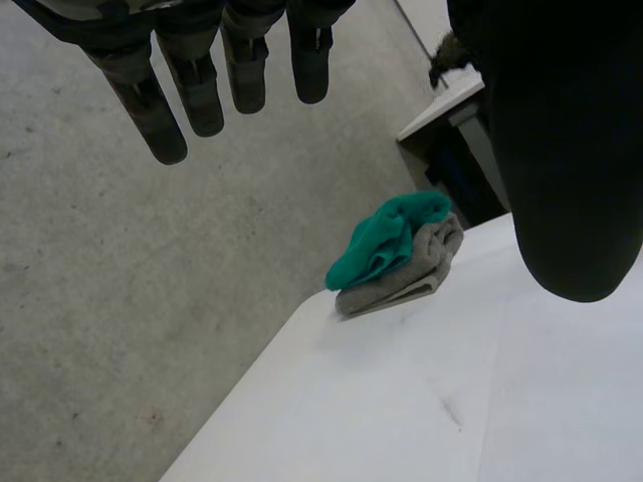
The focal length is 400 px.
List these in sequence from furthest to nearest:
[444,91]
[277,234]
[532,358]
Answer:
1. [444,91]
2. [277,234]
3. [532,358]

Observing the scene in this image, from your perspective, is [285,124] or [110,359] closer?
[110,359]

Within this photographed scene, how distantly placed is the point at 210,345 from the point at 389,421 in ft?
1.55

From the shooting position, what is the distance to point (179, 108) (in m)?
0.93

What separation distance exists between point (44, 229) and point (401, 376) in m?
0.61

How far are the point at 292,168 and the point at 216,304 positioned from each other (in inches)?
19.72

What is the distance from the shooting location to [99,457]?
587 mm

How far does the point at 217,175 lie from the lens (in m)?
0.94

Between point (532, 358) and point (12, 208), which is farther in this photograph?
point (12, 208)

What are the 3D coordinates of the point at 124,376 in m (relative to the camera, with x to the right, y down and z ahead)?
(-0.329, 0.218, 0.649)

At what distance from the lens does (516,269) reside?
1.647 feet

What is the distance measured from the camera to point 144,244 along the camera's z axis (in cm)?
75.3

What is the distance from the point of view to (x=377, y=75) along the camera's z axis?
6.008 feet

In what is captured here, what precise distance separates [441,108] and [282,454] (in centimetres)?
149.1

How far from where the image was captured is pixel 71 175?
705mm

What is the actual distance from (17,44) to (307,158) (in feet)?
2.38

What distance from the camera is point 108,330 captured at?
656 millimetres

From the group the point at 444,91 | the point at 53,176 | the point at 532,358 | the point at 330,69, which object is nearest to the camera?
the point at 532,358

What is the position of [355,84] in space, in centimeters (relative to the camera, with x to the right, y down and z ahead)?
(13.6, -66.6, 163.9)

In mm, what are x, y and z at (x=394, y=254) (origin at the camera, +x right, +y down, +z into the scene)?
(106, 15, 586)

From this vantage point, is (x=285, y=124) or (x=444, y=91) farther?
(x=444, y=91)

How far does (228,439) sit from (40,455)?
0.25 meters

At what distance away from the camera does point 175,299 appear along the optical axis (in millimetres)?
759
